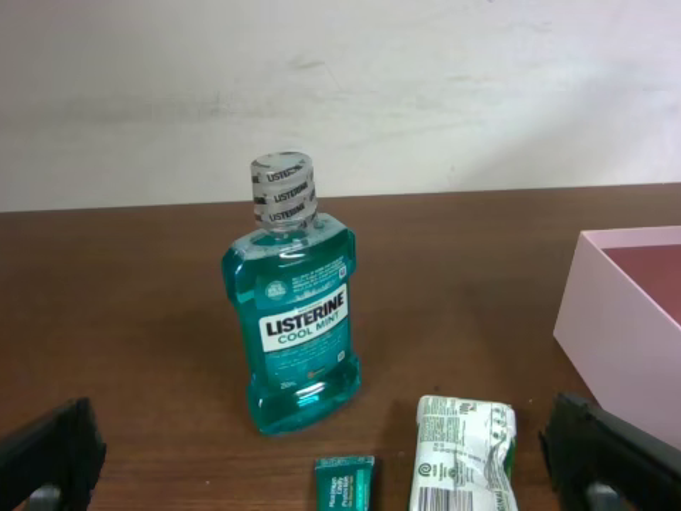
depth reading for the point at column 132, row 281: 0.460 m
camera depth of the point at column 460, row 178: 0.616 m
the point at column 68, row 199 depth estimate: 0.620 m
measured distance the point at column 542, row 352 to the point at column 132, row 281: 0.383 m
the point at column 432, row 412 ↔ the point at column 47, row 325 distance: 0.343 m
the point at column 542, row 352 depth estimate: 0.353 m
